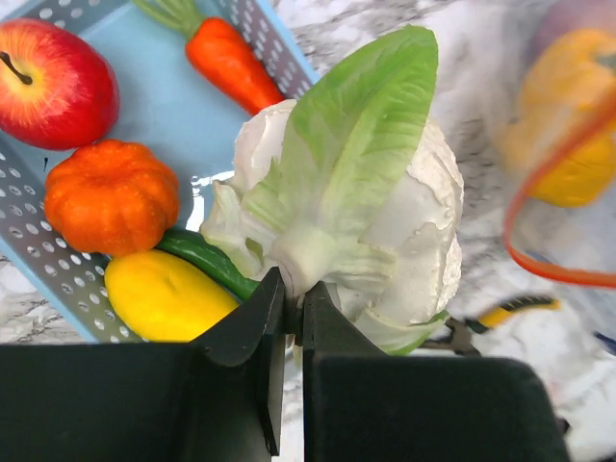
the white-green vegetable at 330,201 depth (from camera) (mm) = 125
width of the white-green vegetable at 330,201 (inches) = 3.6
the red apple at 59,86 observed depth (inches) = 8.7
